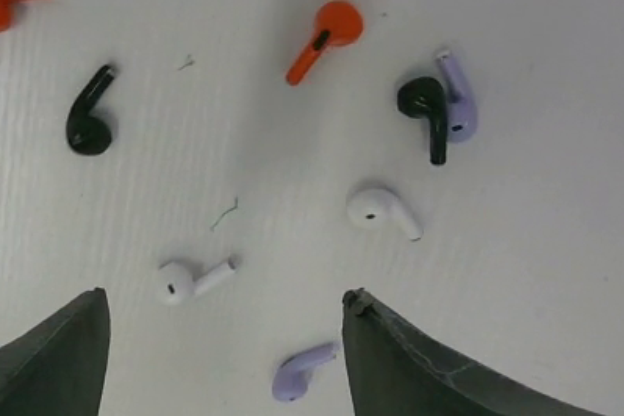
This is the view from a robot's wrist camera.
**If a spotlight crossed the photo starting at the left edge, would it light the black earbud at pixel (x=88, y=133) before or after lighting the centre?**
Before.

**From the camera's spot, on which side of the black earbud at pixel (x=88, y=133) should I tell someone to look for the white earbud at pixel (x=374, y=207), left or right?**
Right.

